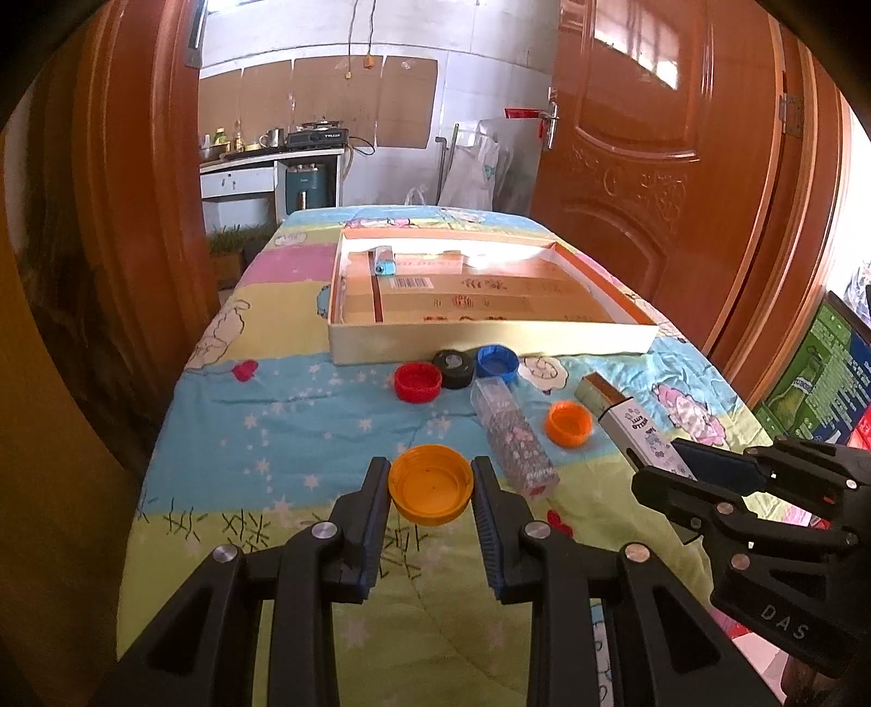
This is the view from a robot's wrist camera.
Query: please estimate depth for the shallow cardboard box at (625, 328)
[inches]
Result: roughly 10.2 inches
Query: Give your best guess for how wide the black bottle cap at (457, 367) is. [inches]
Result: roughly 0.9 inches
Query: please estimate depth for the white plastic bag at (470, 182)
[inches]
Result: roughly 53.3 inches
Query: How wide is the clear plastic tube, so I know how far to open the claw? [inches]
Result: roughly 1.0 inches
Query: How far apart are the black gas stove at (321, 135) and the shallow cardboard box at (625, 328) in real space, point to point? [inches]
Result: roughly 64.1 inches
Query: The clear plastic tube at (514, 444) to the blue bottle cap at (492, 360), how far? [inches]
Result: roughly 3.4 inches
